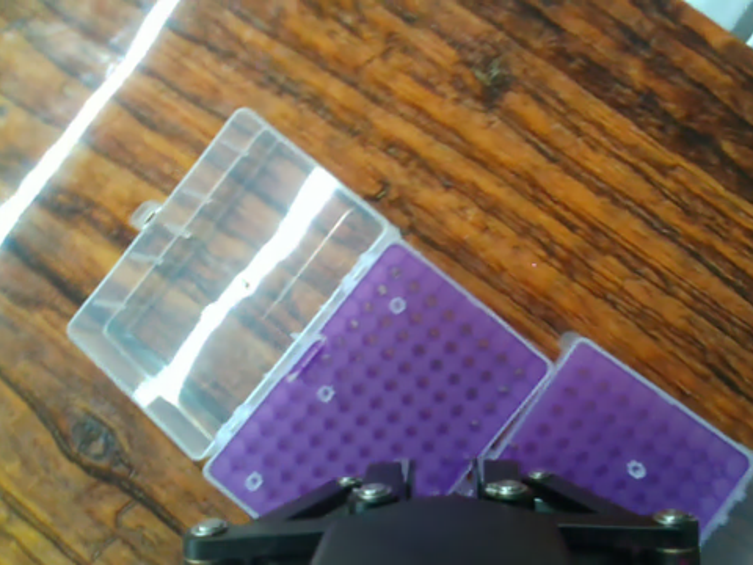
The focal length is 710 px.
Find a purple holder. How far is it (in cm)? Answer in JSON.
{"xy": [416, 377], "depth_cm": 27.4}
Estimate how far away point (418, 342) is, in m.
0.274
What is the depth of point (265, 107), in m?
0.320
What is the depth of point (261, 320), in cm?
32.1
